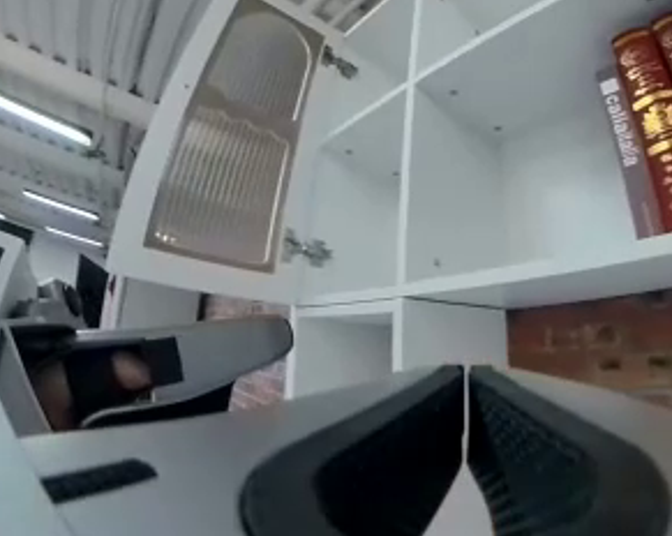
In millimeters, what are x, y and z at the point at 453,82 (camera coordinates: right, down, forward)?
(163, -278, 453)

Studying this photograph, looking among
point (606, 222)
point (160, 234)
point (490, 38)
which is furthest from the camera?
point (160, 234)

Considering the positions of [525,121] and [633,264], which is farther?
[525,121]

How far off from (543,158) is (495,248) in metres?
0.18

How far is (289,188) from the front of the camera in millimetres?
670

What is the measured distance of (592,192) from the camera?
0.42 meters

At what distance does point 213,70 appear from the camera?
61.1 centimetres

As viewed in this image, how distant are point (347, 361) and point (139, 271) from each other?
37.8cm

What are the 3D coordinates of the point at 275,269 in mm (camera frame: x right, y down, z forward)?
(-104, 3, 639)

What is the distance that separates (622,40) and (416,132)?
302 millimetres

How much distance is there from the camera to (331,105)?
0.74 meters

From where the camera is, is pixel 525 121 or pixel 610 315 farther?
pixel 525 121

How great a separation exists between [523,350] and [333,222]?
435 mm

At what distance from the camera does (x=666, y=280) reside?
0.29m

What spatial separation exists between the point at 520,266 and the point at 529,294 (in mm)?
111

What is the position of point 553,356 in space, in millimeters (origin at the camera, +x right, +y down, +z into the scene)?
(353, 167, 518)

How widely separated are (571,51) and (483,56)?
125 mm

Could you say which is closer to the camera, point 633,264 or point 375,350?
point 633,264

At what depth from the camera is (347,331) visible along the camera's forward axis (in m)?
0.69

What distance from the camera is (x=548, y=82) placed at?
0.40 m

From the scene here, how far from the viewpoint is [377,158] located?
0.72m

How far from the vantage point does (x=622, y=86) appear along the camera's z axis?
0.26 meters

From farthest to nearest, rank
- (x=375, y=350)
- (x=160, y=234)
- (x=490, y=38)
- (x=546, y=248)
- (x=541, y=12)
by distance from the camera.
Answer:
(x=375, y=350) → (x=160, y=234) → (x=546, y=248) → (x=490, y=38) → (x=541, y=12)
